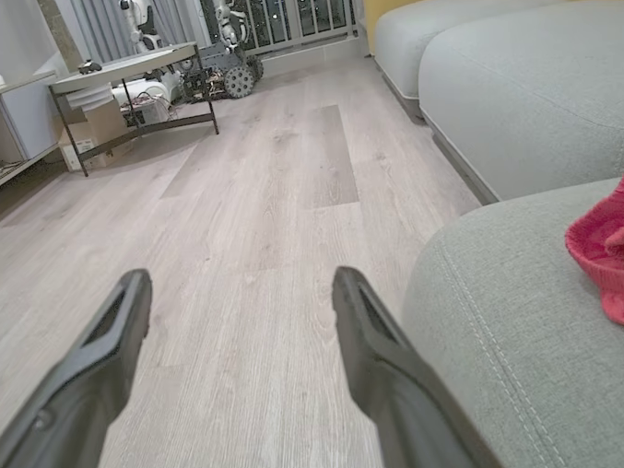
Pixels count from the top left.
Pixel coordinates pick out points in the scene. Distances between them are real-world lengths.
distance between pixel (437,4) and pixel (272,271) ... 1.69 m
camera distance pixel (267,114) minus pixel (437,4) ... 0.38 m
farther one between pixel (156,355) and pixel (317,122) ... pixel (317,122)
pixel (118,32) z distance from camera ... 3.30 m
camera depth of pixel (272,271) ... 1.10 m
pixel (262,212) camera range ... 1.41 m
